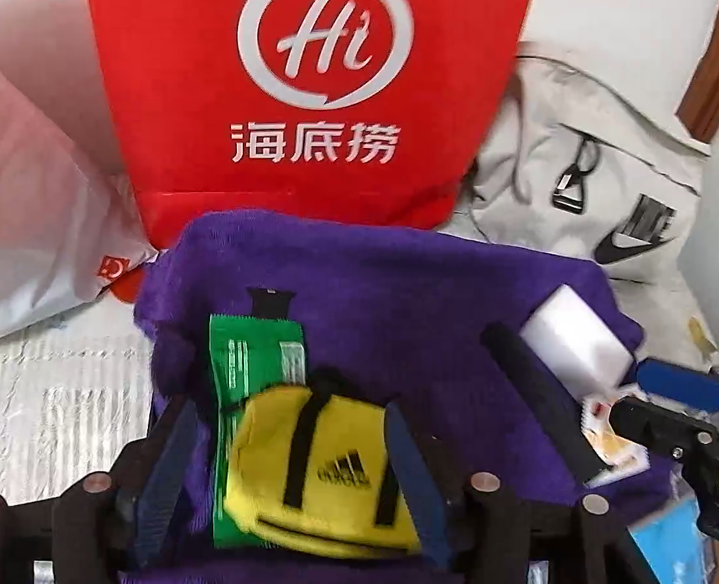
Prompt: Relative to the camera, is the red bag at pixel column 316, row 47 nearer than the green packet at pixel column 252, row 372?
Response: yes

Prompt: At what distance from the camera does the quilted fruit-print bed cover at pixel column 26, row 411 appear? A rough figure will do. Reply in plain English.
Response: 17 centimeters, roughly.

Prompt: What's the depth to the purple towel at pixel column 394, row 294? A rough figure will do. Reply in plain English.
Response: It's 27 centimeters away.

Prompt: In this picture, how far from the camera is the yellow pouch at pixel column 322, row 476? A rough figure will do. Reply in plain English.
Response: The camera is 17 centimeters from the yellow pouch at pixel column 322, row 476.

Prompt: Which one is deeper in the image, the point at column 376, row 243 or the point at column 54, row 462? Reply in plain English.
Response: The farther one is the point at column 376, row 243.

